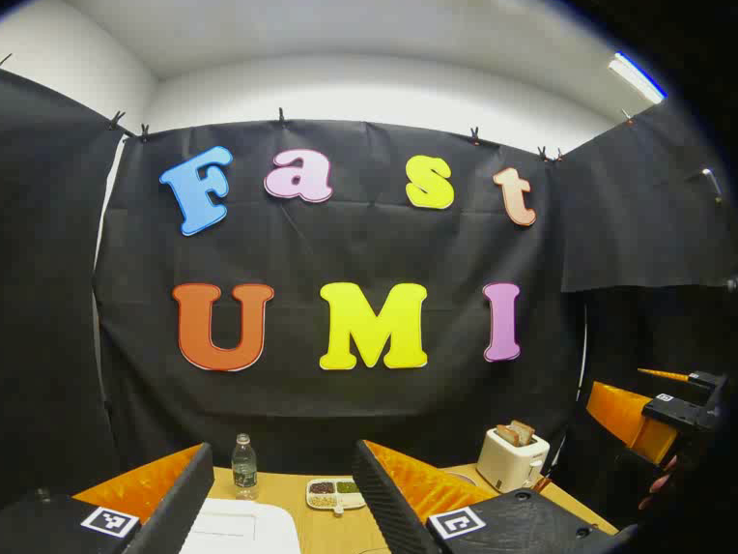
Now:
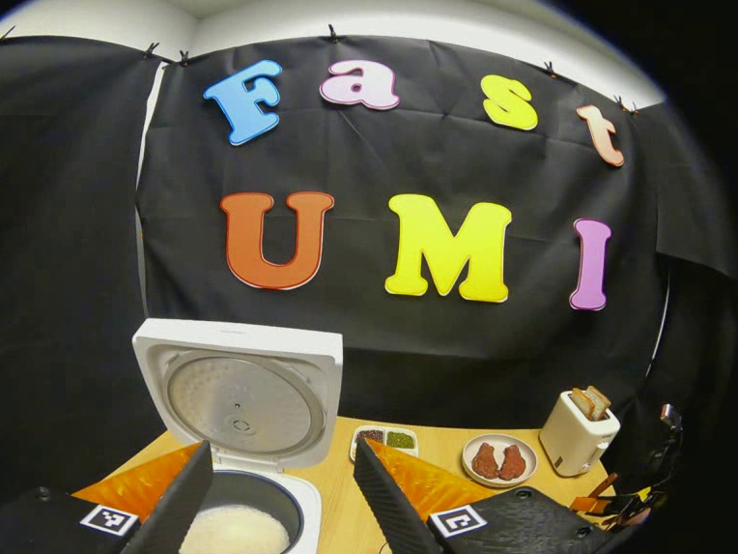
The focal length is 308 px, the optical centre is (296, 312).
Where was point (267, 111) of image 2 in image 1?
[216, 202]
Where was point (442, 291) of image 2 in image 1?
[369, 363]
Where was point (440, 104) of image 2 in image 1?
[368, 192]
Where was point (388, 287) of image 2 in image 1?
[322, 364]
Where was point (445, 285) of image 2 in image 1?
[371, 358]
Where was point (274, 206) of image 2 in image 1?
[221, 296]
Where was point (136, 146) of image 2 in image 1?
[95, 226]
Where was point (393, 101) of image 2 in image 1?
[327, 193]
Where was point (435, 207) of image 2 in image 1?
[359, 292]
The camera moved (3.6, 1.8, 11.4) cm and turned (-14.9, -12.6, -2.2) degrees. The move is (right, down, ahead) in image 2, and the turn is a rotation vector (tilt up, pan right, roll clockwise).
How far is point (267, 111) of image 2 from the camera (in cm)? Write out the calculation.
Same point in image 1: (216, 202)
Lens distortion: too large to triangulate
Depth by eye ≈ 71.3 cm
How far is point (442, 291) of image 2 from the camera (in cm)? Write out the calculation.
Same point in image 1: (369, 363)
Lens distortion: too large to triangulate
Depth by eye ≈ 72.6 cm
